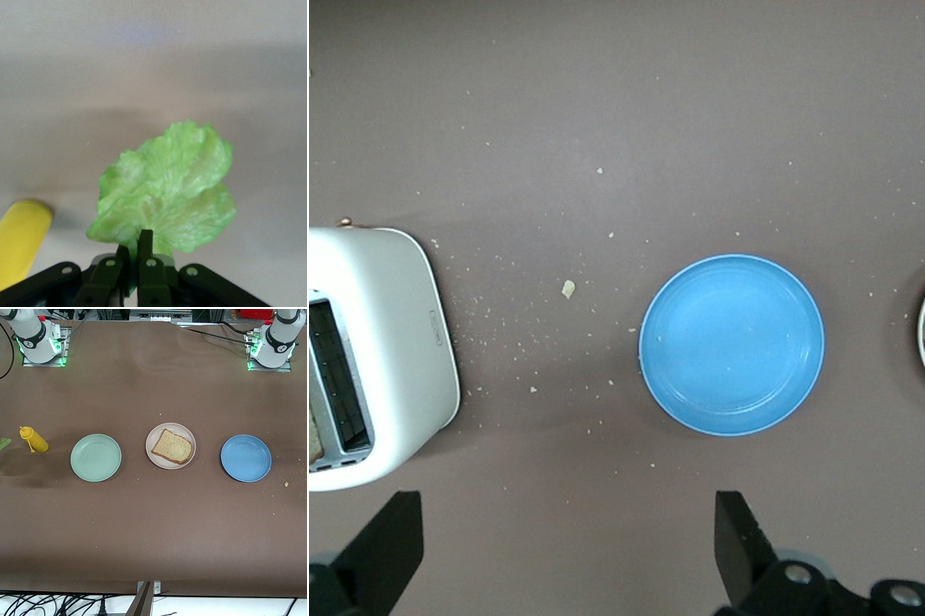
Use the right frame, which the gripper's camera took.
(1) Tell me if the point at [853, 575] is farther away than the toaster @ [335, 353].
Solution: yes
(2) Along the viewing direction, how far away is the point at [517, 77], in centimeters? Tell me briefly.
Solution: In this image, the depth of the point at [517, 77] is roughly 52.5 cm.
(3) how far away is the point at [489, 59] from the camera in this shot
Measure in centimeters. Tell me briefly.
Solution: In camera coordinates, the point at [489, 59] has a depth of 52.2 cm.
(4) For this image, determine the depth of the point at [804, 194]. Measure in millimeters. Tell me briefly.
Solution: From where the picture was taken, the point at [804, 194] is about 541 mm away.
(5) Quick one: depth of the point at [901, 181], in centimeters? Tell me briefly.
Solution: In camera coordinates, the point at [901, 181] has a depth of 54.0 cm.
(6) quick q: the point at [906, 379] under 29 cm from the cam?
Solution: no
